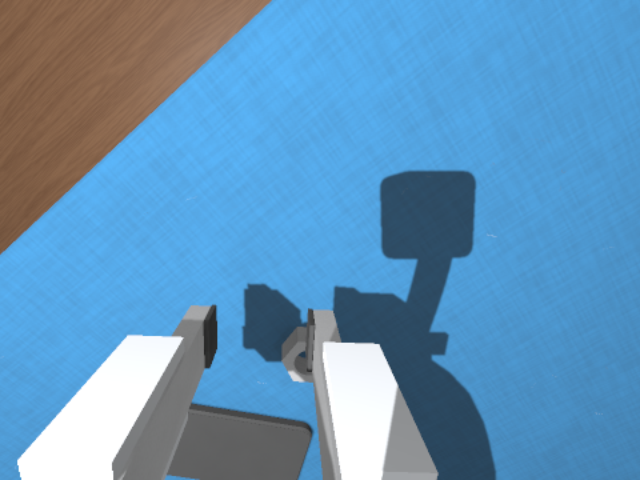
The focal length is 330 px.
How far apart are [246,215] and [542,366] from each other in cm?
24.1

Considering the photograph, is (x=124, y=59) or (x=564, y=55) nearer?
(x=564, y=55)

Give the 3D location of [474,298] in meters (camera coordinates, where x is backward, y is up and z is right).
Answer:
(-0.231, -0.039, 0.102)

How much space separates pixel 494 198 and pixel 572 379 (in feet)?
0.536

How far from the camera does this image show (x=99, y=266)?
19.7cm

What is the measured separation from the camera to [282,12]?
163 millimetres

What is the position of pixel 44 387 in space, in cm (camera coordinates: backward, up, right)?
(-22.4, -10.9, -20.5)

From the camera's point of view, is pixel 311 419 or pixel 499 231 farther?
pixel 311 419

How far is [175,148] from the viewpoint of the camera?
17.9 centimetres

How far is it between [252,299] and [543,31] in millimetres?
219

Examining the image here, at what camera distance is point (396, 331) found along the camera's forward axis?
9.23 inches

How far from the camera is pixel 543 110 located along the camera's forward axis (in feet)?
0.633

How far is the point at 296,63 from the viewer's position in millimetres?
171

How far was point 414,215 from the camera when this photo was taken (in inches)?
8.13

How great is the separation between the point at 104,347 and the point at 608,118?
13.53 inches

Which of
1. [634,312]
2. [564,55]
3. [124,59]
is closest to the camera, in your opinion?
[564,55]

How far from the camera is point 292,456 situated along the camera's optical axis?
25.6cm
